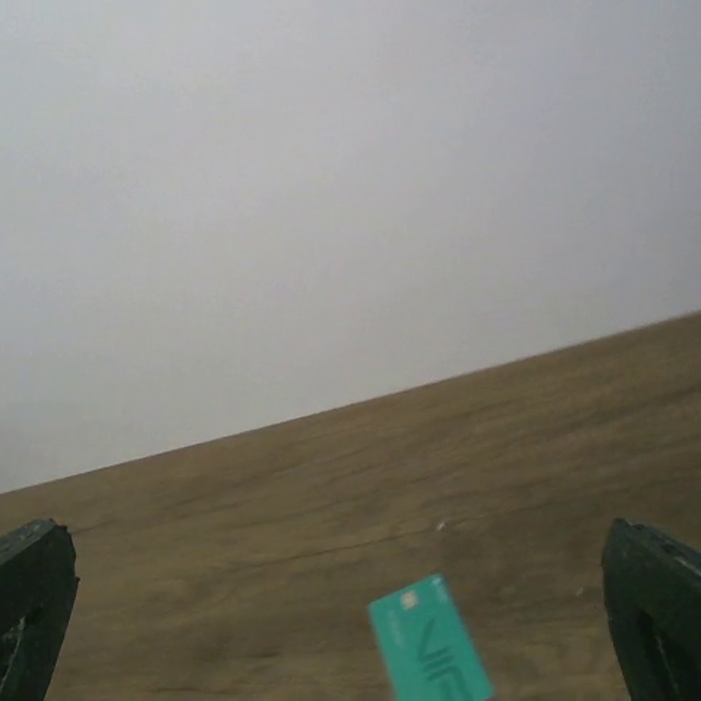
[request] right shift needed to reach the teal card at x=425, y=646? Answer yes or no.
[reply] Yes.
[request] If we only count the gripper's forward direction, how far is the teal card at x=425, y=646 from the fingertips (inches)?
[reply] 6.8 inches.
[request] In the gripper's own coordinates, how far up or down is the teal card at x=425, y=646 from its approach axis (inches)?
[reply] 9.7 inches down.
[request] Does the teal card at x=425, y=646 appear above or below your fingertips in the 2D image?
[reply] Below.
